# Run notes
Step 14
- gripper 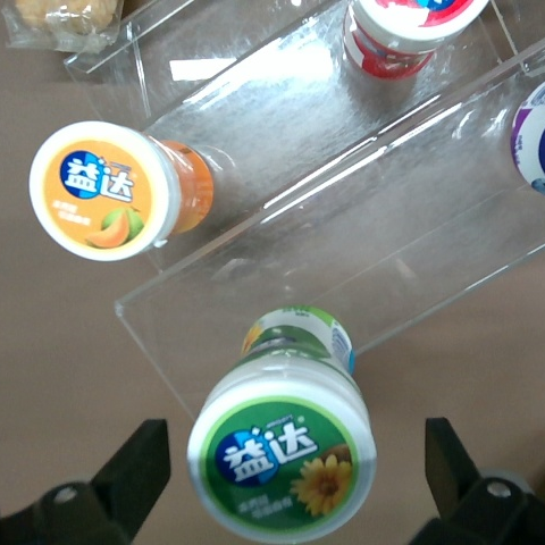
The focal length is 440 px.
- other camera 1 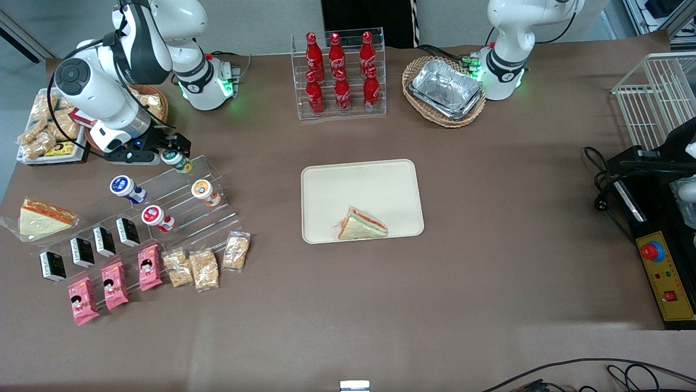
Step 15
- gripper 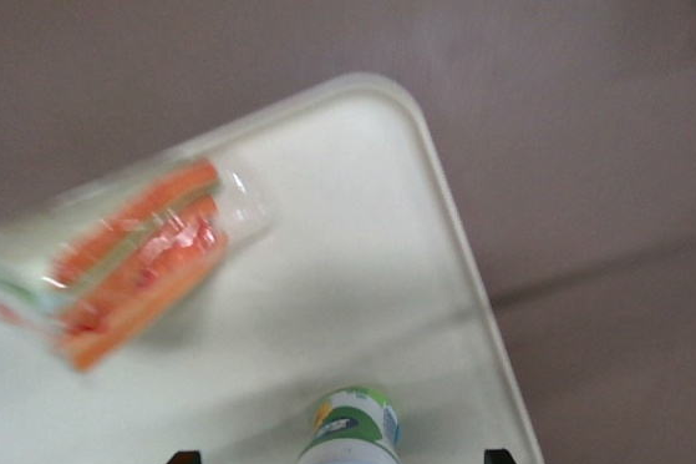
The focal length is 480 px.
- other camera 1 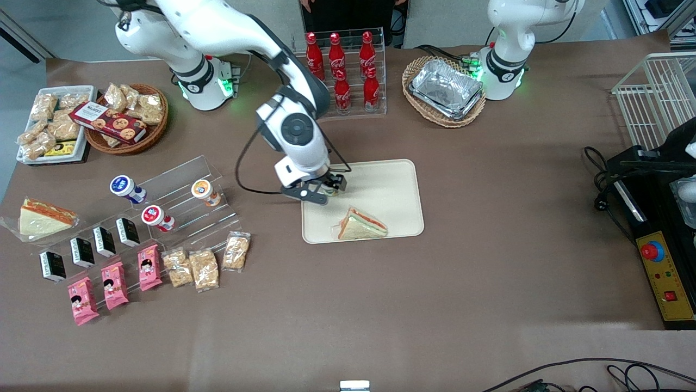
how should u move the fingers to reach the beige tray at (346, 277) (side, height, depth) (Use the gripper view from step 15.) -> Estimate: 0.008 m to the left, 0.046 m up and 0.112 m forward.
